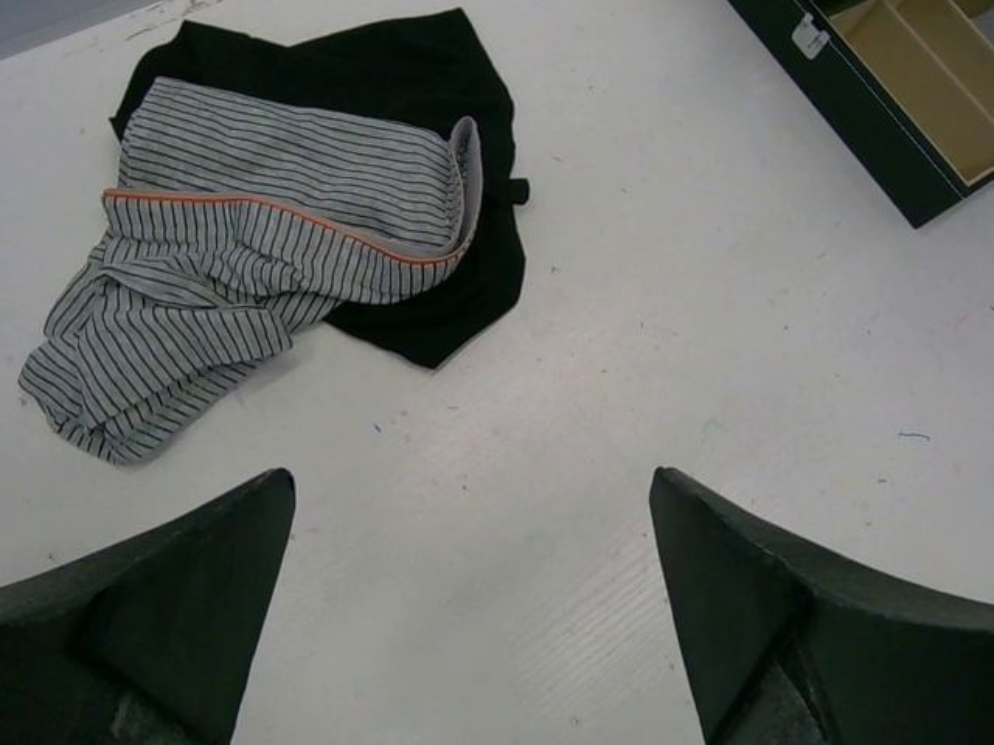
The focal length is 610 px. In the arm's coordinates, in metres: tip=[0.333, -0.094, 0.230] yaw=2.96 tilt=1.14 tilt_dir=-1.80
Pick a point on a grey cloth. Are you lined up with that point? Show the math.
Grey cloth: at (257, 213)
Where the gripper would land, going straight down: (446, 528)
Offset right in the image ≈ -0.118 m
Offset up in the image ≈ 0.177 m
Image right, in the arm's axes = (cos(yaw), sin(yaw)) = (cos(2.96), sin(2.96)) = (-0.984, 0.181)
Image up, in the arm's axes = (-sin(yaw), cos(yaw)) = (-0.181, -0.984)
Move = offset right × image right + offset up × image up = -0.118 × (-0.984, 0.181) + 0.177 × (-0.181, -0.984) = (0.084, -0.196) m
Goal = tip + move = (0.333, -0.094) + (0.084, -0.196) = (0.417, -0.290) m
Distance to move = √(0.084² + (-0.196)²) = 0.213 m
Lined up (within 0.02 m)? 0.213 ≥ 0.02, so no
